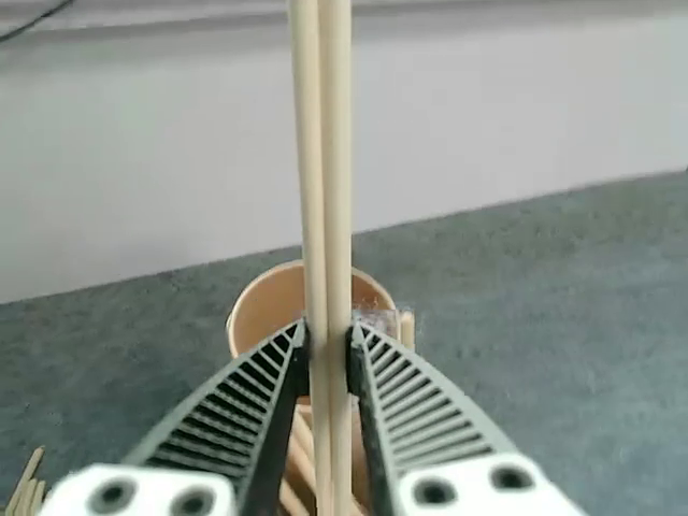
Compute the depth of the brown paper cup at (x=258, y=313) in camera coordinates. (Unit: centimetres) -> 22.9
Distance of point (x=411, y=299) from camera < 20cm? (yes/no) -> No
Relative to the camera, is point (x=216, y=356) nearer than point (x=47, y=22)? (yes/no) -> No
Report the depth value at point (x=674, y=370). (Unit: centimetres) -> 38.9
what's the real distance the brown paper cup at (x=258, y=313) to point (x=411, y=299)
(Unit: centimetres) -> 24.6
